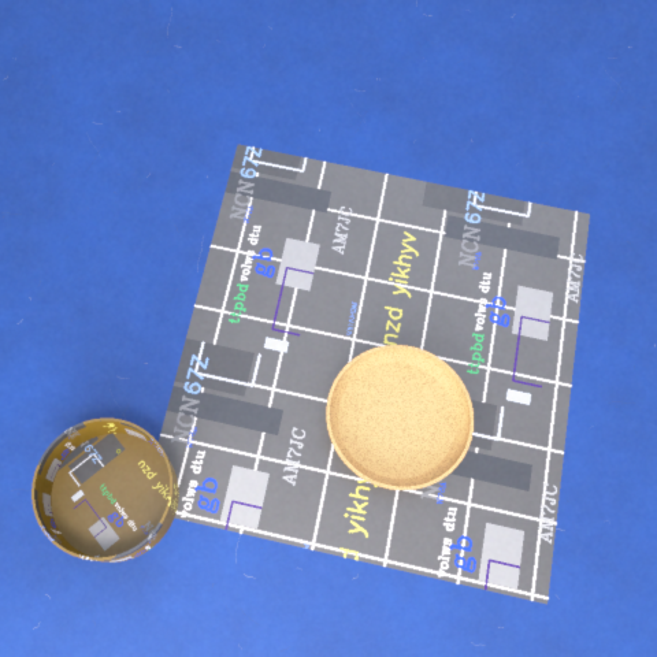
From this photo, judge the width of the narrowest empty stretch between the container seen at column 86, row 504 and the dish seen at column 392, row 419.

Approximately 11.7 cm

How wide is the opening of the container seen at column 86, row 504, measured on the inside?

Approximately 9.2 cm

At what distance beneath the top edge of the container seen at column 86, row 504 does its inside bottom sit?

Approximately 4.4 cm

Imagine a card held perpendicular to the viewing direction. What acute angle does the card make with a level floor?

Approximately 19 degrees

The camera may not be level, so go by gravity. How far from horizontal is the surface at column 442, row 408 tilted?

Approximately 0 degrees

